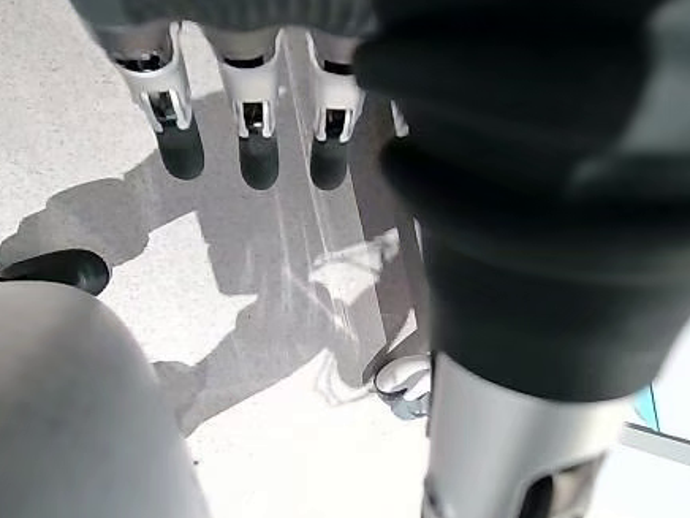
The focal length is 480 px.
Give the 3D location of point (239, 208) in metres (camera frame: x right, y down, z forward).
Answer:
(-0.162, -0.077, 0.730)

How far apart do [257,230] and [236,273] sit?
7.4cm

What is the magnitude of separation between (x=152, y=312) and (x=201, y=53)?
37.6 cm

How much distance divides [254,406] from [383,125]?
510 mm

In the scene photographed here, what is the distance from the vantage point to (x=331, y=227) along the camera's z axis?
80.8 cm

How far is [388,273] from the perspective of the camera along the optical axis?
0.865 meters

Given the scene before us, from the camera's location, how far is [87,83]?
0.637 metres

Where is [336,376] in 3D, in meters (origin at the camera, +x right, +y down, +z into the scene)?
(-0.016, 0.200, 0.812)

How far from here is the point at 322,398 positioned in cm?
79.7

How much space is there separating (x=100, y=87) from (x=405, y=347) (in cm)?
63.2

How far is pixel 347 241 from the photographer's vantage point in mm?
822

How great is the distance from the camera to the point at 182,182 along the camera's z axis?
2.264ft

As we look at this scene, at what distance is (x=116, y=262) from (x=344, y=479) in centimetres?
52.6

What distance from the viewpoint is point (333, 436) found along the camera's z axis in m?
0.806

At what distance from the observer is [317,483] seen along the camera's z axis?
78.9 centimetres

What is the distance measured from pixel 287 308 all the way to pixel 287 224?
0.438ft

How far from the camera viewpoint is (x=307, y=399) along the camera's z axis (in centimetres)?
78.3

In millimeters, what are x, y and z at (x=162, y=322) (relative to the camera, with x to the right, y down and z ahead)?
(-267, 90, 668)
